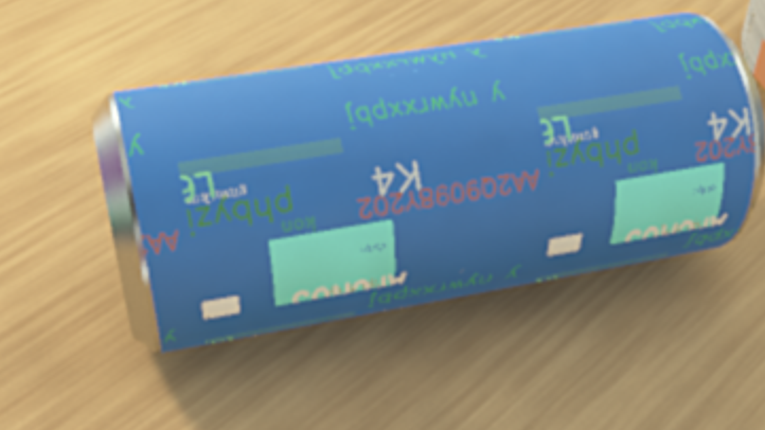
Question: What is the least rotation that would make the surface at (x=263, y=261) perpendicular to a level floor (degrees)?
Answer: 16 deg.

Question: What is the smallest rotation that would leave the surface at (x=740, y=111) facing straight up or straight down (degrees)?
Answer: 43 deg.

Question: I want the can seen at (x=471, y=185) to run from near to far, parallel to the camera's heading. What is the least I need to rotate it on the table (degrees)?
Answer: 74 deg.

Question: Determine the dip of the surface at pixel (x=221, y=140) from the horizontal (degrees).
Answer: 21 deg.

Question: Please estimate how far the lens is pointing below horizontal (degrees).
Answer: 41 deg.

